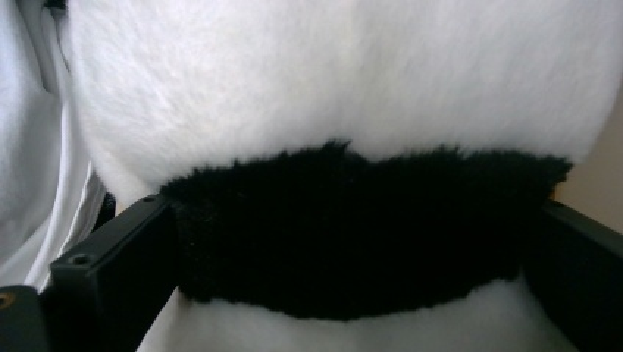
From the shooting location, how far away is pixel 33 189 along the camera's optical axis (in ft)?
0.733

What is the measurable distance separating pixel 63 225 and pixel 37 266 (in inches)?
1.32

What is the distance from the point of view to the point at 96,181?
25.3 centimetres

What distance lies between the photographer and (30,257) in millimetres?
234

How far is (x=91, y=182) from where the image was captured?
250 mm

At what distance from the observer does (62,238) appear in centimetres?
23.8

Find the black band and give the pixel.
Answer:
(346,226)

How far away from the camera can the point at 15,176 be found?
21.3 cm

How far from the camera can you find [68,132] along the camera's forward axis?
24.0 centimetres

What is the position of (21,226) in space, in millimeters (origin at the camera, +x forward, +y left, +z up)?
(223, 204, -36)

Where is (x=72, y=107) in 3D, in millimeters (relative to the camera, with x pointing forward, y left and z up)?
(246, 185, 53)

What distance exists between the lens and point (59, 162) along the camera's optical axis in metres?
0.237
